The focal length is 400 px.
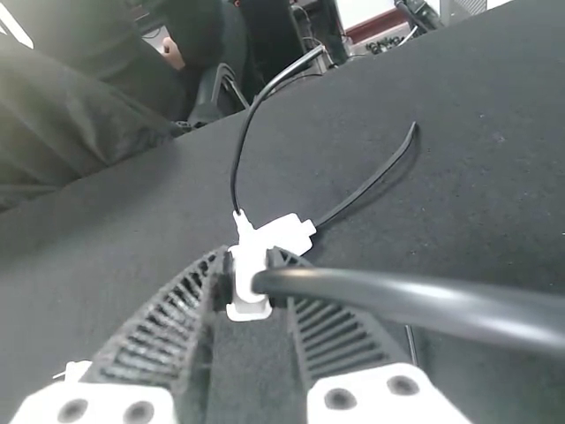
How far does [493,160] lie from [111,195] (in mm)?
375

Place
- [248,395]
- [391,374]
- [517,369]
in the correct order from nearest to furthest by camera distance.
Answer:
[391,374] < [517,369] < [248,395]

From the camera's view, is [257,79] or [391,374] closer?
[391,374]

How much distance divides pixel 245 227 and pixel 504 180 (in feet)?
0.580

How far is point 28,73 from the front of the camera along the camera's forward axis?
375mm

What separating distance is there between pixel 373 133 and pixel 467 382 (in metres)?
0.205

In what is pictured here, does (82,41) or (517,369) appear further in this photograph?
(82,41)

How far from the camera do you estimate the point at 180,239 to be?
0.360 m

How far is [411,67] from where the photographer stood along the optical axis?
1.234 ft

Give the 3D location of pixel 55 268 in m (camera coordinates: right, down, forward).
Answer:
(-0.225, 0.062, 0.408)

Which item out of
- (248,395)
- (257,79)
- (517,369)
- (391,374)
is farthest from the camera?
(257,79)

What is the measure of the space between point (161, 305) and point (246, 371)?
17.8 cm

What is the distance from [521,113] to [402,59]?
133 millimetres

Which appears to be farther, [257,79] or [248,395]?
[257,79]

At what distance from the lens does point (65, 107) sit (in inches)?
15.83

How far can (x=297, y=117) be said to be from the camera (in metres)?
0.399

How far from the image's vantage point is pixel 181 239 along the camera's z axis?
14.14 inches

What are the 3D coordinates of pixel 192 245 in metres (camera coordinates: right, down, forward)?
(-0.075, 0.034, 0.350)

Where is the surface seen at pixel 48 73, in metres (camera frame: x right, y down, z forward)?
(-0.219, -0.127, 0.383)

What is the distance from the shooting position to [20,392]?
32.5 cm

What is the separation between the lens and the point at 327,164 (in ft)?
1.127

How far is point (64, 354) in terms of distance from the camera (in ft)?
1.084

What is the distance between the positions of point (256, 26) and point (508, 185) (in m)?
1.266
